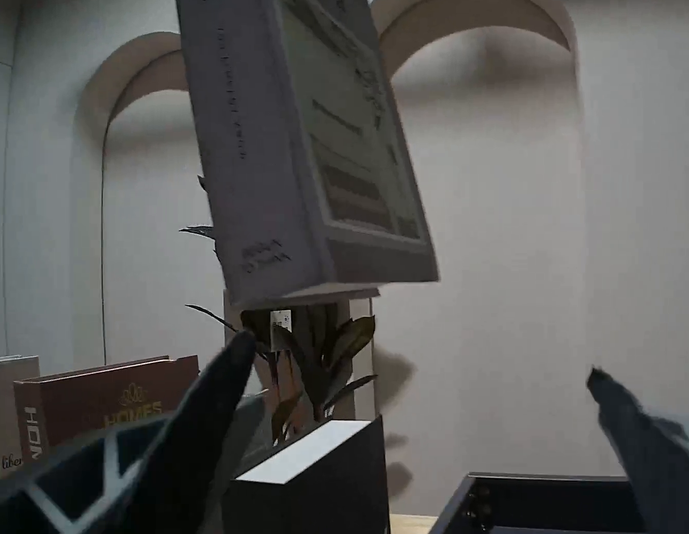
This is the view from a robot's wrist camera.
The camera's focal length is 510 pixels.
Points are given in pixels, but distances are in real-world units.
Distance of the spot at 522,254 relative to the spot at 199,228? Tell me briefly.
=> That's roughly 3.5 ft.
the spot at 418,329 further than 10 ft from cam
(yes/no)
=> no
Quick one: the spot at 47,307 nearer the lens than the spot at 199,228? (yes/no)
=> no
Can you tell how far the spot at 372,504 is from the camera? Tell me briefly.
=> The camera is 1.3 ft from the spot at 372,504.
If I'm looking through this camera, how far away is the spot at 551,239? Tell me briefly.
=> It's 5.3 ft away.
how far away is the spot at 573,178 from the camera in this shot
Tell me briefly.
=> Close to 5.2 ft.
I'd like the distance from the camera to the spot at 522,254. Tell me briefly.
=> 5.4 ft from the camera.
